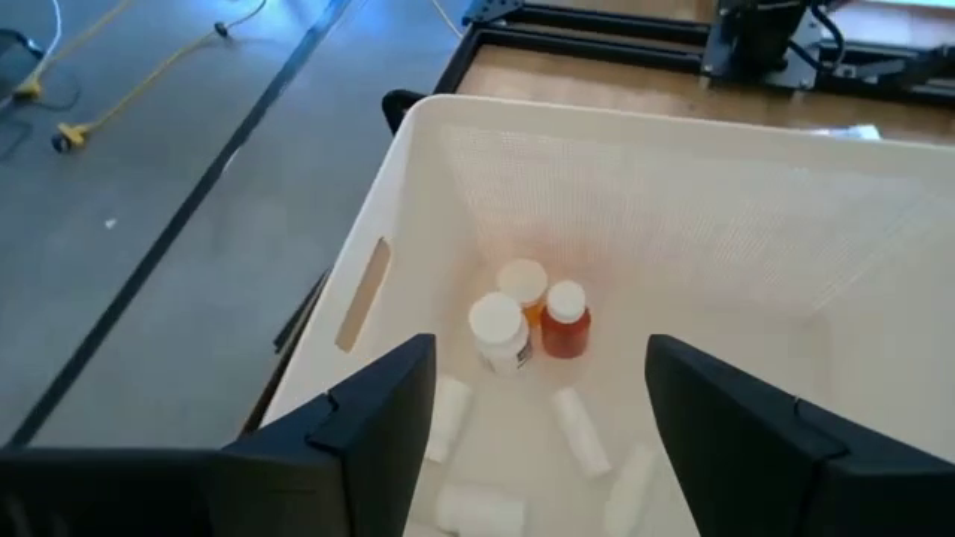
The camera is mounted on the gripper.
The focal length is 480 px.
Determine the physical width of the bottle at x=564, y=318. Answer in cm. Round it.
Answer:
4 centimeters wide.
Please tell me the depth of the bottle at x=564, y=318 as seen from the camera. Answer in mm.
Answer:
Somewhere near 383 millimeters.
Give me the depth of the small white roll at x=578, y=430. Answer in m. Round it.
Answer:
Roughly 0.42 meters.
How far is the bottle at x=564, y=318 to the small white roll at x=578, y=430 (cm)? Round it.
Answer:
Around 11 centimeters.
